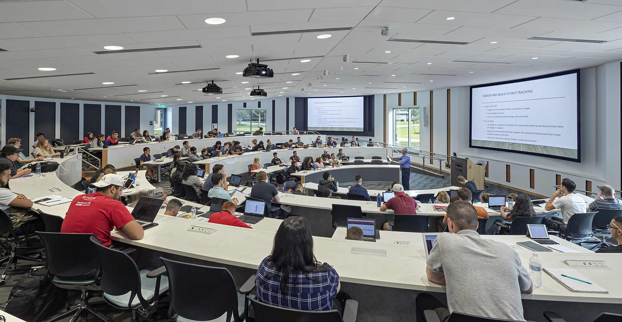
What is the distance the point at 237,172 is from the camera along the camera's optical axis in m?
10.8

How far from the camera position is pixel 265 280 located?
1.82 metres

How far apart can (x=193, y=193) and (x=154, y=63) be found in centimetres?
275

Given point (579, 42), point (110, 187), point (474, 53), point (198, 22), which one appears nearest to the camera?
point (110, 187)

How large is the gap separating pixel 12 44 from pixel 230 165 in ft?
21.0

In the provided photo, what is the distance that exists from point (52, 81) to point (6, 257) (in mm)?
6212

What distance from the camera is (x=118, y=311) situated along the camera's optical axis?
122 inches

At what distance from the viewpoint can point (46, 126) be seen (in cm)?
1527

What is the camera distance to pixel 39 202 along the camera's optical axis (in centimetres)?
403

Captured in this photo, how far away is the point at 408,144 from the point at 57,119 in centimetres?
1784

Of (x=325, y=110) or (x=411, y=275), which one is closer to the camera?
(x=411, y=275)

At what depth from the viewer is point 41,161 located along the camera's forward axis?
6.73 m

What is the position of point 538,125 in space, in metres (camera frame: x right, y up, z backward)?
(7.16, 1.11, -10.05)

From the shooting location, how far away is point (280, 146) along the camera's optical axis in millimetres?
14492

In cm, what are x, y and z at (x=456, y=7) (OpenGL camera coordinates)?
(180, 190, -397)

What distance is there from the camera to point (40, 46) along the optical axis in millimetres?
4480

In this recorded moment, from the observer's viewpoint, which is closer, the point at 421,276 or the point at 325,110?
the point at 421,276

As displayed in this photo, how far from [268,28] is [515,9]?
3.21 m

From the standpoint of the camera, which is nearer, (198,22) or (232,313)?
(232,313)

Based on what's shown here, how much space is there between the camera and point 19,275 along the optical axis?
3828mm

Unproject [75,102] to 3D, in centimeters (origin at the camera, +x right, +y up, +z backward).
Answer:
(-1203, 301, -1634)

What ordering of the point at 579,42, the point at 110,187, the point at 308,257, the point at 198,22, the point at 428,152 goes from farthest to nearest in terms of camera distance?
the point at 428,152, the point at 579,42, the point at 198,22, the point at 110,187, the point at 308,257

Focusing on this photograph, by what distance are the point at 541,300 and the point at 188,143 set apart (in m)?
13.2
